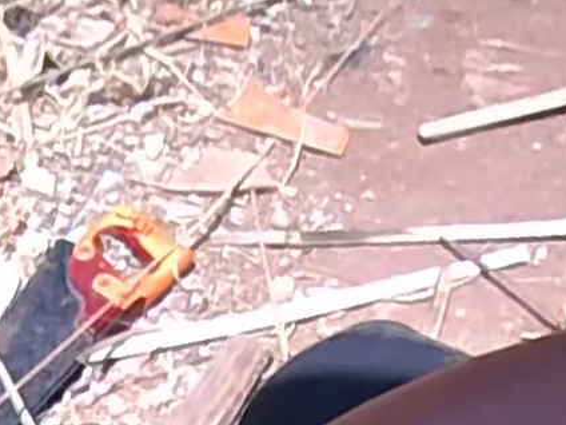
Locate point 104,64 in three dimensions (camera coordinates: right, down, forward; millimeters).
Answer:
(-220, -180, 1196)

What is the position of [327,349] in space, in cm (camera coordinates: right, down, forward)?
(2.1, 6.5, 45.6)

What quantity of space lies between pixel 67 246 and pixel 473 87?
531 mm

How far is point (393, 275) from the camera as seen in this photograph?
0.998 metres

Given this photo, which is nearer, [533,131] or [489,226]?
[489,226]

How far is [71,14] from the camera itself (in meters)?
1.266

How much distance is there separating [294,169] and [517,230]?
27.0 cm

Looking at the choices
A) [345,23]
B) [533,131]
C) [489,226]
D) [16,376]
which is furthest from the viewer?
[345,23]

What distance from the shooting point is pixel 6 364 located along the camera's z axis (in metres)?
0.918

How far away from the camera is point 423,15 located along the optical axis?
1342 mm

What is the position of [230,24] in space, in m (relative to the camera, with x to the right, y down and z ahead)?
(-0.070, -0.246, 1.289)

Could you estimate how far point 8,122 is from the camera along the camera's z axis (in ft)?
3.808

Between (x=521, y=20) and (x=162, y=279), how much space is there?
0.640 m

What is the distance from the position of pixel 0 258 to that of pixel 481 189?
53.0 cm

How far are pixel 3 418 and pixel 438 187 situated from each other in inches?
21.02

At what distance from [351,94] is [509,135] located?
211mm

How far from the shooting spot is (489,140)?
1.137m

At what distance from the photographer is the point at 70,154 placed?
3.743 ft

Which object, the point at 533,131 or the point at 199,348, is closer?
the point at 199,348

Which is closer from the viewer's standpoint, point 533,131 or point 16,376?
point 16,376

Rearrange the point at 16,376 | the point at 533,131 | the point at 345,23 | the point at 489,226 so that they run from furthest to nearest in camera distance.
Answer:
the point at 345,23 → the point at 533,131 → the point at 489,226 → the point at 16,376

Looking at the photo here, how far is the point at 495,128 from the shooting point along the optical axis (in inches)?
45.22

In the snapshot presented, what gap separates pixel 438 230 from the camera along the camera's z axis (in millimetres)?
1050
